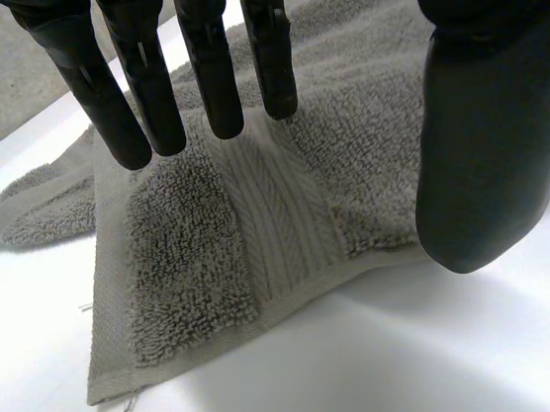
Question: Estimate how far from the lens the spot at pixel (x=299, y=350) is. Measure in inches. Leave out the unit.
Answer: 5.1

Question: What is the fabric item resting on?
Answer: A white surface

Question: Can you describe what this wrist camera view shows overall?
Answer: A grey terry towel lies loosely spread on a smooth white surface. The black fingers of a robotic hand reach in from the top, with a thicker black digit on the right. A few loose threads stick out from the towel's edge at the lower left.

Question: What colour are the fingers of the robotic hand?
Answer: The fingers are black.

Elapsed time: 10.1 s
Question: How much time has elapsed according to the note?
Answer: The elapsed time is 10.1 s.

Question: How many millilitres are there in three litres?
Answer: 3000 millilitres

